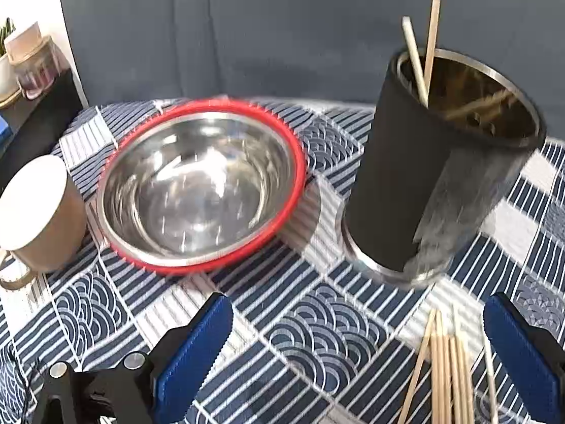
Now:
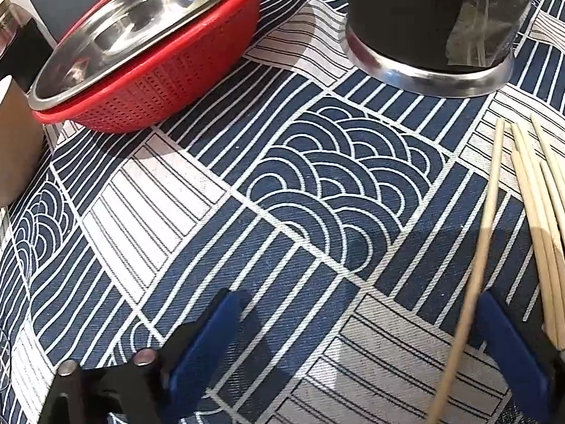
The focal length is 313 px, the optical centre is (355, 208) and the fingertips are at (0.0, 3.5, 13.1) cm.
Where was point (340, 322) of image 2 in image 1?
[318, 418]
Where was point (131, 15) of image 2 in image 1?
[179, 143]
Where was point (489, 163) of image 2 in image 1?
[415, 338]
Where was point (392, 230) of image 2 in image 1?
[351, 374]
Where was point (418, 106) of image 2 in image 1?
[379, 294]
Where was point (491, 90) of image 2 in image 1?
[431, 282]
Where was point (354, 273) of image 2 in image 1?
[328, 394]
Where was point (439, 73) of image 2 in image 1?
[397, 272]
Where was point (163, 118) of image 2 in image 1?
[209, 268]
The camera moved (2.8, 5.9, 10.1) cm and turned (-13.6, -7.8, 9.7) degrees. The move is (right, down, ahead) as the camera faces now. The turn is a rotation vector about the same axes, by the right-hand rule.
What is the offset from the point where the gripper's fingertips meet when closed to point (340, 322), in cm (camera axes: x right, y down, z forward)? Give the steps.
In image 1: (318, 418)
Lens distortion: large, but it mostly cancels out here
Corrected for the turn = (318, 418) rotated by (13.6, 7.8, -9.7) degrees = (388, 323)
Disparity in x = 388 - 340 = 48 px
Pixels from centre = 388 - 355 = 33 px
Depth = (focal length * move right - pixels from centre * move ahead) / disparity = (313 * 2.8 - 33 * 10.1) / 48 = (876.4 - 333.3) / 48 = 543.1 / 48 = 11.3 cm
Right of the camera: about -0.6 cm
Down from the camera: about 4.3 cm
From the fingertips = (right, down, depth) - fingertips = (-0.6, 4.3, 11.3) - (0.0, 3.5, 13.1) = (-0.6, 0.8, -1.8) cm
Between the fingers? yes
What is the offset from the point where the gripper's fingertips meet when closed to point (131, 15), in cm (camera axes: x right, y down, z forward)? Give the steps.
In image 1: (179, 143)
Lens distortion: too large to triangulate
Depth by eye: about 16.2 cm
Right of the camera: about -17.6 cm
Down from the camera: about -15.2 cm
From the fingertips = (right, down, depth) - fingertips = (-17.6, -15.2, 16.2) - (0.0, 3.5, 13.1) = (-17.6, -18.7, 3.1) cm
Between the fingers? no
